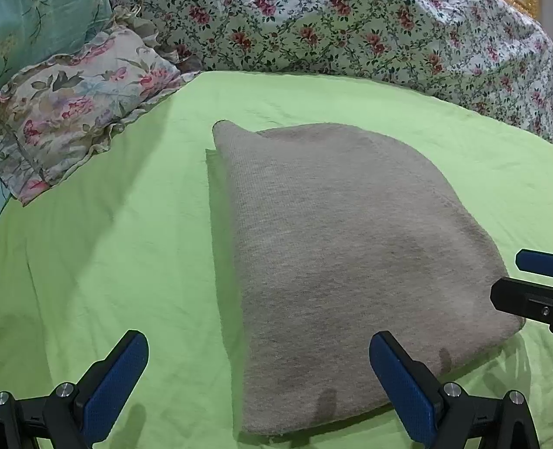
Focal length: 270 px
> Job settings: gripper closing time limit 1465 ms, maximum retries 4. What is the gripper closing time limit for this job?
1465 ms
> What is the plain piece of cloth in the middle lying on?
A light-green sheet
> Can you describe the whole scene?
A greyish-brown cloth item is laid fairly flat on a light-green sheet. Floral-patterned fabric runs along the back, with a ruffled floral pillow at the upper left. Black gripper parts with blue pads reach in from the bottom and the right side.
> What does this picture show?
A grey-brown piece of fabric lies spread out on a light-green sheet, with floral fabric behind it and gripper parts at the edges.
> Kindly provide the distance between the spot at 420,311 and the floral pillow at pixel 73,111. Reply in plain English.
Straight-line distance, the spot at 420,311 to the floral pillow at pixel 73,111: 511 millimetres.
